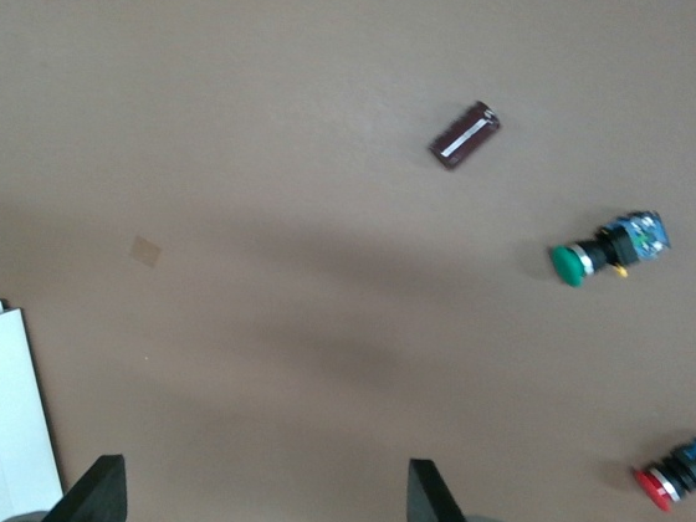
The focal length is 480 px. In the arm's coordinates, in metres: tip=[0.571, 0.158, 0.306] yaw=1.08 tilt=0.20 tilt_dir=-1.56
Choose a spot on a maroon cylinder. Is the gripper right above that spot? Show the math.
Maroon cylinder: pixel (475, 127)
Spot straight below the gripper: (344, 289)
Offset right in the picture ≈ 0.107 m
Offset up in the picture ≈ 0.142 m
Picture right, in the arm's axes = (cos(yaw), sin(yaw)) = (cos(1.08), sin(1.08)) = (0.471, 0.882)
Picture up, in the arm's axes = (-sin(yaw), cos(yaw)) = (-0.882, 0.471)
Move = offset right * picture right + offset up * picture up = 0.107 * (0.471, 0.882) + 0.142 * (-0.882, 0.471) = (-0.075, 0.161) m
Target = tip + move = (0.571, 0.158) + (-0.075, 0.161) = (0.496, 0.319) m
Length of the move = sqrt((-0.075)^2 + 0.161^2) = 0.178 m
Lined up (within 0.02 m)? 0.178 >= 0.02, so no
